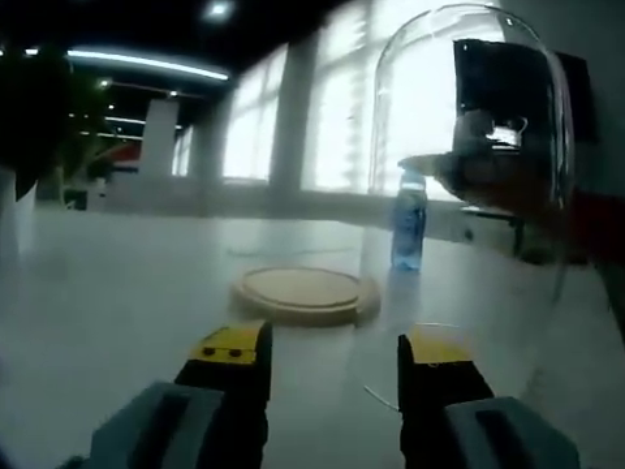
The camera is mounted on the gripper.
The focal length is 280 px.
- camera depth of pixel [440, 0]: 1.177m.
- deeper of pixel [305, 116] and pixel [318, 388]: Pixel [305, 116].
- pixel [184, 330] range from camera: 0.223m.
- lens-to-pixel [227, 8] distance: 2.201m.
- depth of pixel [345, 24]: 1.936m.
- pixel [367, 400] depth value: 0.153m.
